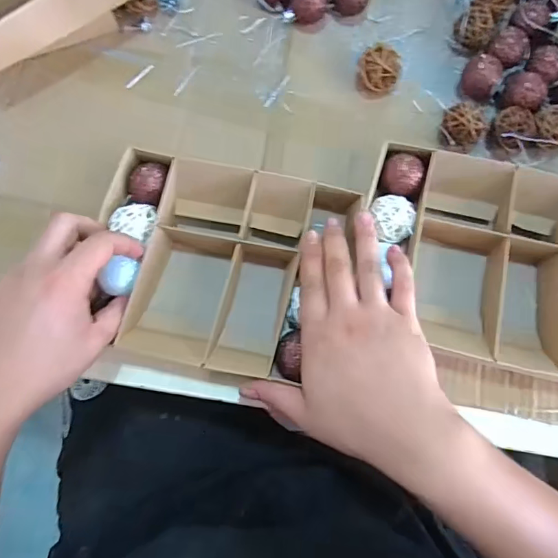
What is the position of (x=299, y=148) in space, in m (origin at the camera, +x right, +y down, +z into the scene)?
(0.020, -0.124, 0.435)

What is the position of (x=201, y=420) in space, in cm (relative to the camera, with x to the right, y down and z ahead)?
(-8.0, 14.6, 48.7)

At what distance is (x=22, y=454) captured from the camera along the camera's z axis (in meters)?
0.476

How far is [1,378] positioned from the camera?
28.9cm

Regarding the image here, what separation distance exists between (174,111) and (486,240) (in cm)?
31.4

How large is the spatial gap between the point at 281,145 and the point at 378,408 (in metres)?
0.260

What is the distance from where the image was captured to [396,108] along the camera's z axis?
0.436 m

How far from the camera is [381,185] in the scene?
0.399m

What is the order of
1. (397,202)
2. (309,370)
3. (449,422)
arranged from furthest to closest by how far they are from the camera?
1. (397,202)
2. (309,370)
3. (449,422)

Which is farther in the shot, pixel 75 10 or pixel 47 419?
pixel 47 419

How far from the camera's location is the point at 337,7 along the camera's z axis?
45.5cm

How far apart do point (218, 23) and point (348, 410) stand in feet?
1.302

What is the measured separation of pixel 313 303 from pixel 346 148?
173mm

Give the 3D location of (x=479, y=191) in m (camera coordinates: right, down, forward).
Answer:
(0.176, -0.077, 0.401)

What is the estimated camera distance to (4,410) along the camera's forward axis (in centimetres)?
29.3

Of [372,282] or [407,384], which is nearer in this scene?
[407,384]

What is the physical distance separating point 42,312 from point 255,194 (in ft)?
0.597

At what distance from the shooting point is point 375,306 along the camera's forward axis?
13.09 inches

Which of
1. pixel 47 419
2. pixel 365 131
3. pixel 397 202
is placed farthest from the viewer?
pixel 47 419

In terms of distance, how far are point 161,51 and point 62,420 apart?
400mm

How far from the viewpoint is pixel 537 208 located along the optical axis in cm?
39.8

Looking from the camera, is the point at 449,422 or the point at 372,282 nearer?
the point at 449,422

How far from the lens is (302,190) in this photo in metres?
0.384
